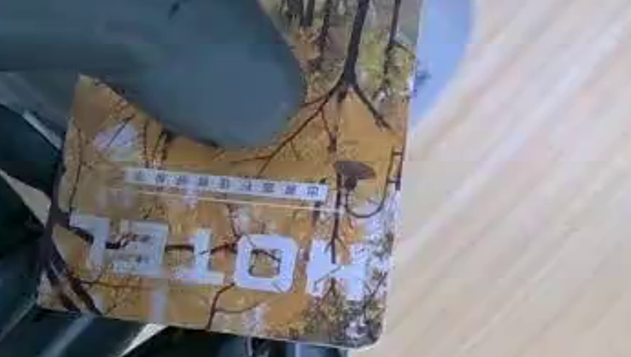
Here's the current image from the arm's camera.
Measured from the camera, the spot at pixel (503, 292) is 21.6 cm away.
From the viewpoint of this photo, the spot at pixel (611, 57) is 21.2 cm away.
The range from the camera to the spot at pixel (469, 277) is 21.2 cm.
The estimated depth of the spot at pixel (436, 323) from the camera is 21.2 cm.
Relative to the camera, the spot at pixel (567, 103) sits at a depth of 21.1 cm.
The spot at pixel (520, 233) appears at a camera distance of 21.4 cm.
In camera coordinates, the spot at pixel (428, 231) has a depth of 20.6 cm.
